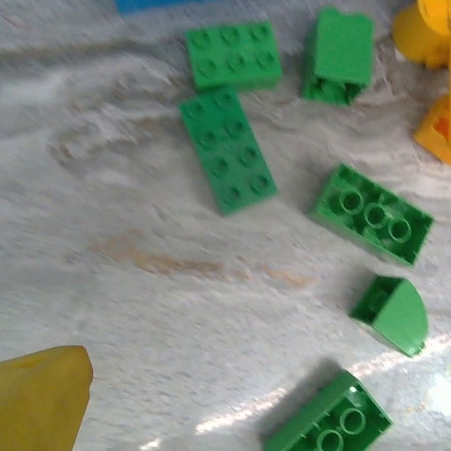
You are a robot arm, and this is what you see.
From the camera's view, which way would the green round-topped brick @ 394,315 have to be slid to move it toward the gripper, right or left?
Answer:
Left.
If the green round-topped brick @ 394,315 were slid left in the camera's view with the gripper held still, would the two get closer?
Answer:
Yes.
